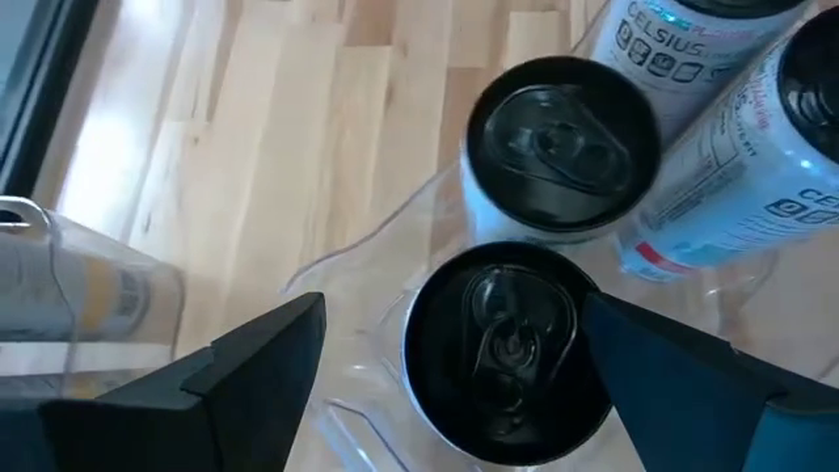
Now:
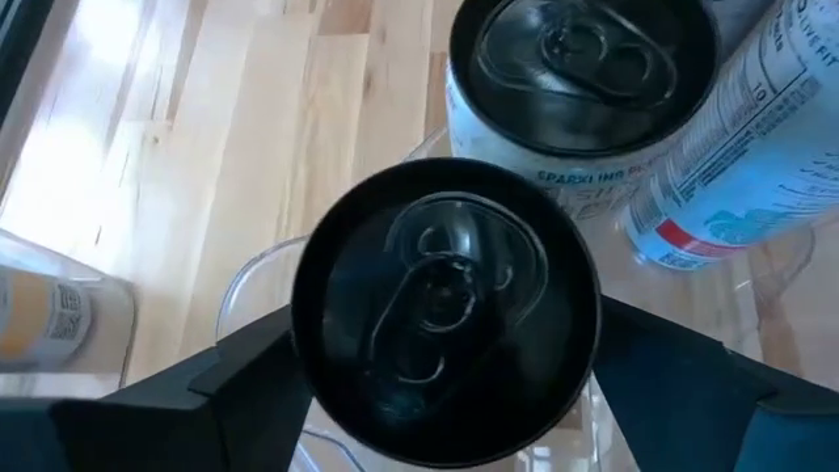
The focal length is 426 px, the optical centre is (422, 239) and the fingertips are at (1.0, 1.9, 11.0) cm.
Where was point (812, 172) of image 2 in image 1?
[745, 225]
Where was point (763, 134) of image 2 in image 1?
[710, 194]
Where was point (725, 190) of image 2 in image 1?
[685, 228]
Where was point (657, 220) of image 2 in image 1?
[636, 241]
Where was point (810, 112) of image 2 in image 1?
[742, 184]
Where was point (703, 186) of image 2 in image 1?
[670, 221]
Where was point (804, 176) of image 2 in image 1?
[740, 227]
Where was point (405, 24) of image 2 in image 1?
[425, 37]
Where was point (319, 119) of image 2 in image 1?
[344, 127]
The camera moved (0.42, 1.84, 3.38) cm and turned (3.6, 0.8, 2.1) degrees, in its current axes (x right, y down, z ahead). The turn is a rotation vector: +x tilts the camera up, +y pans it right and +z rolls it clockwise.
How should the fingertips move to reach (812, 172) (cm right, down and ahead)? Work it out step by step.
Match in image 1: (745, 225)
Lens distortion: small
With the camera's turn undone = (745, 225) rotated by (-3.6, -0.8, -2.1) degrees = (735, 240)
Shift in x = 735 - 812 = -77 px
Pixels from centre = 735 - 422 = 313 px
Depth = (focal length * move right - pixels from centre * move ahead) / shift = (426 * 0.42 - 313 * 3.38) / (-77) = (178.92 - 1057.94) / (-77) = -879.02 / (-77) = 11.4 cm
Right of the camera: about 10.6 cm
Down from the camera: about -1.8 cm
Offset = (right, down, depth) - fingertips = (10.6, -1.8, 11.4) - (1.0, 1.9, 11.0) = (9.6, -3.7, 0.4) cm
Is that point where the fingertips would close? no
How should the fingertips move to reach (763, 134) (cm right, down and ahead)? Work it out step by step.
Match in image 1: (710, 194)
Lens distortion: small
With the camera's turn undone = (710, 194) rotated by (-3.6, -0.8, -2.1) degrees = (699, 211)
Shift in y = 211 - 134 = 77 px
Pixels from centre = 211 - 239 = -28 px
Depth = (focal length * move down - pixels from centre * move ahead) / shift = (426 * 1.84 - (-28) * 3.38) / 77 = (783.84 - (-94.64)) / 77 = 878.48 / 77 = 11.4 cm
Right of the camera: about 9.3 cm
Down from the camera: about -2.9 cm
Offset = (right, down, depth) - fingertips = (9.3, -2.9, 11.4) - (1.0, 1.9, 11.0) = (8.3, -4.8, 0.4) cm
Is that point where the fingertips would close? no
